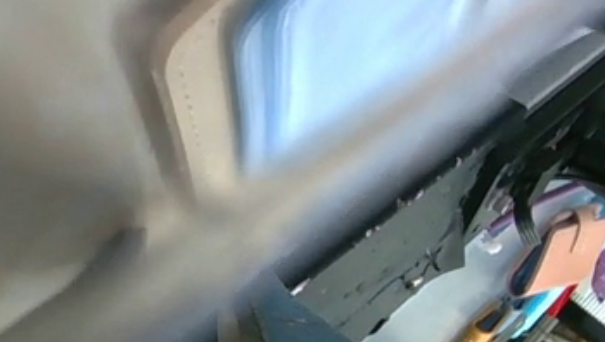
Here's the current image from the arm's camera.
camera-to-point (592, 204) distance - 709 mm
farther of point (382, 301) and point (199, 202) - Point (382, 301)
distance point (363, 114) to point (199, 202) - 55 mm
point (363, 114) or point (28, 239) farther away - Point (363, 114)
